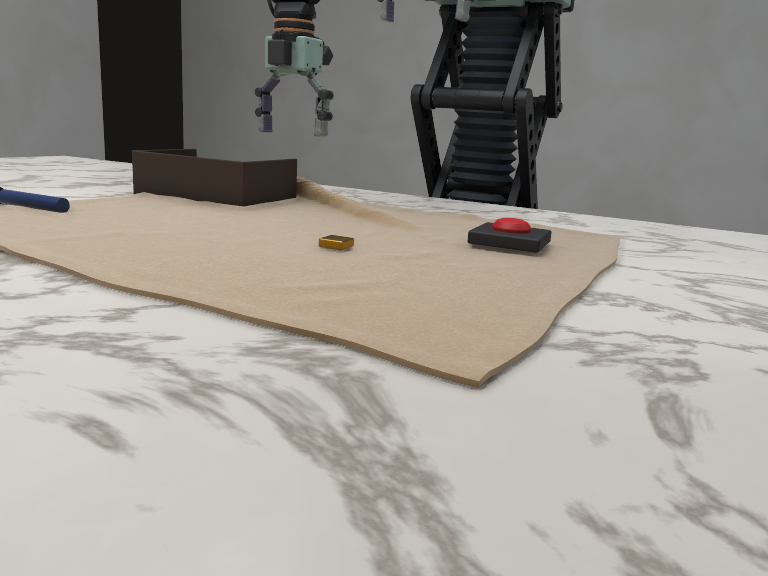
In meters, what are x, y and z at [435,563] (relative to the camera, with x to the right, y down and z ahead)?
(0.018, 0.094, 0.217)

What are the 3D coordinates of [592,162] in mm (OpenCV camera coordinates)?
(1025, -617, 3108)

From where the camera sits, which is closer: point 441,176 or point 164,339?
point 164,339

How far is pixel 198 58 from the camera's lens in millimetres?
3885

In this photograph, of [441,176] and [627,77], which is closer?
[441,176]

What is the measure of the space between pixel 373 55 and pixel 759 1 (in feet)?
5.96

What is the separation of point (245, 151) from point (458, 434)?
12.487ft

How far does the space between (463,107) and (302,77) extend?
2.52 m

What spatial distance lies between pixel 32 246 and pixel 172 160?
37.8 centimetres

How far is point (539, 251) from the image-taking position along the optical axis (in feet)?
2.48

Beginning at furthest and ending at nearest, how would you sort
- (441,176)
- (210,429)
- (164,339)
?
(441,176) > (164,339) > (210,429)

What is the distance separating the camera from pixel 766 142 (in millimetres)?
2802

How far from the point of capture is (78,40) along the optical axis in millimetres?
2988

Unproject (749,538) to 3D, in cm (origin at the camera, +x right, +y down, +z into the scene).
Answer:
(14.0, 9.6, 24.1)

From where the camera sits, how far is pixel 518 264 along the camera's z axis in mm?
676

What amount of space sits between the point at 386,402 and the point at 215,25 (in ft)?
12.96

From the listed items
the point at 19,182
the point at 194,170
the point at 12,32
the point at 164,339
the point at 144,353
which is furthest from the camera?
the point at 12,32

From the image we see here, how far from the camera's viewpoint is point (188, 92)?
3968 millimetres

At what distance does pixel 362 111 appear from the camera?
353.1 cm

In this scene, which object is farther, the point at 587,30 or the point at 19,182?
the point at 587,30

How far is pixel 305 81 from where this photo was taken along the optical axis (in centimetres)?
363.1

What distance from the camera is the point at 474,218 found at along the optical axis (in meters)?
0.97

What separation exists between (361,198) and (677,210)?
234.2 centimetres
